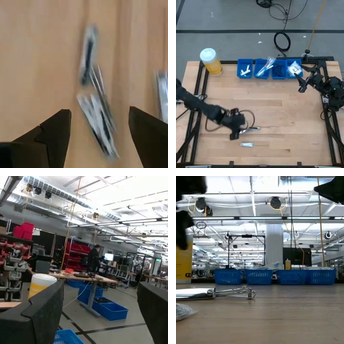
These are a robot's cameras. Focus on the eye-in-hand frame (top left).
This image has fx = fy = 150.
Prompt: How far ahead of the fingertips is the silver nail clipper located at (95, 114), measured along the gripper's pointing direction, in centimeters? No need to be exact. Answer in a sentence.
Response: Depth-wise, along the approach, the silver nail clipper located at (95, 114) lies in front of the fingers by 7 centimeters.

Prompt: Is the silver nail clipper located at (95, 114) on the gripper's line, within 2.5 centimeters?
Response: no

